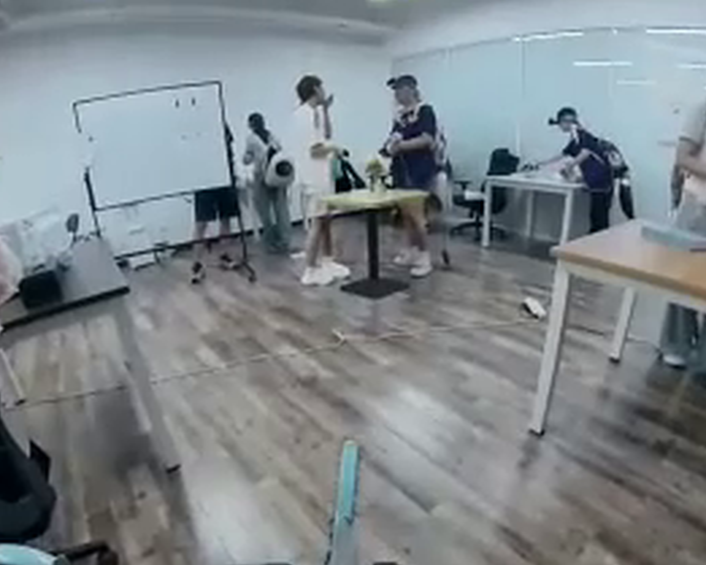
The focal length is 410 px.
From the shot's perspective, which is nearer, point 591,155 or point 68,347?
point 68,347

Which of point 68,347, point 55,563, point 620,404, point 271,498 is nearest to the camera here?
point 55,563

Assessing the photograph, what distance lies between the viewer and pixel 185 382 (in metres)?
2.02

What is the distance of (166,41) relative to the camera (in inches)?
173.95

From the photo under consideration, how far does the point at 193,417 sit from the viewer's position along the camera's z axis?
172.0cm

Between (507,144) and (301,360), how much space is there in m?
4.05

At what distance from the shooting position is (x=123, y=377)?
211.3cm

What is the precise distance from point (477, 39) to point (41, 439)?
5.86 m

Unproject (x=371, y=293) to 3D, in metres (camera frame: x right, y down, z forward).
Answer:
(0.143, 0.078, 3.110)

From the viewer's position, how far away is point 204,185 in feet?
11.60

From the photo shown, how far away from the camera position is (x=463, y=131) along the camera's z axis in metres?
5.33

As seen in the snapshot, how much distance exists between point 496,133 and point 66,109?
16.375ft

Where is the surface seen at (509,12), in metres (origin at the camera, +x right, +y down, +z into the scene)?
(1.818, -3.238, 4.408)

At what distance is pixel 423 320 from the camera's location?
261.9 cm

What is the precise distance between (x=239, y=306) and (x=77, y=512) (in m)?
1.99

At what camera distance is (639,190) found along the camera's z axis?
3755 millimetres

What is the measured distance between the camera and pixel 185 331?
2.68m

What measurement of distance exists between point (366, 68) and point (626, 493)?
6260 millimetres

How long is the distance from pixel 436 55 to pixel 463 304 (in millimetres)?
4150

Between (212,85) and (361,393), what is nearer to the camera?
(361,393)

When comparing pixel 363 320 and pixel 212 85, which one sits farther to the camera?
pixel 212 85

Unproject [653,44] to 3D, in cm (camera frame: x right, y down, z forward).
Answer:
(285.3, -241.7, 331.9)

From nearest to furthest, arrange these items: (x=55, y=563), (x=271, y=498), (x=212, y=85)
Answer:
(x=55, y=563) → (x=271, y=498) → (x=212, y=85)
